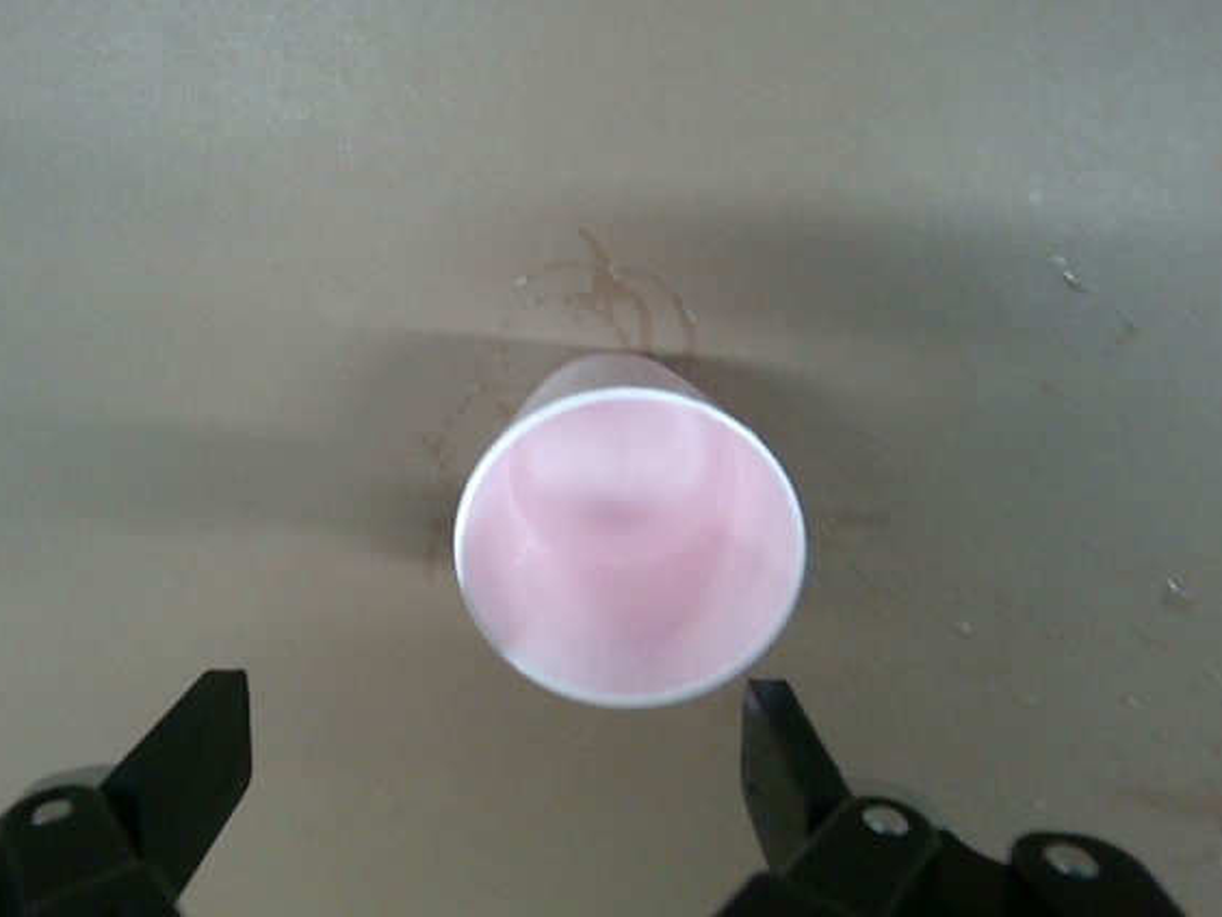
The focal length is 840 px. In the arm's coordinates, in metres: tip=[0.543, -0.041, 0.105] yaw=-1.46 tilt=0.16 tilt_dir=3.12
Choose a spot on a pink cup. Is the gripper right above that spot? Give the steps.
Pink cup: at (627, 547)
Spot straight below the gripper: (510, 632)
Gap right in the image ≈ 0.032 m
Gap up in the image ≈ -0.008 m (measured parallel to the ground, though from here the point appears above the landing spot)
Image right, in the arm's axes = (cos(yaw), sin(yaw)) = (cos(-1.46), sin(-1.46)) = (0.111, -0.994)
Image up, in the arm's axes = (-sin(yaw), cos(yaw)) = (0.994, 0.111)
Move = gap right × image right + gap up × image up = 0.032 × (0.111, -0.994) + (-0.008) × (0.994, 0.111) = (-0.004, -0.033) m
Target = tip + move = (0.543, -0.041) + (-0.004, -0.033) = (0.539, -0.074) m
Distance to move = √((-0.004)² + (-0.033)²) = 0.033 m
Lined up (within 0.02 m)? 0.033 ≥ 0.02, so no
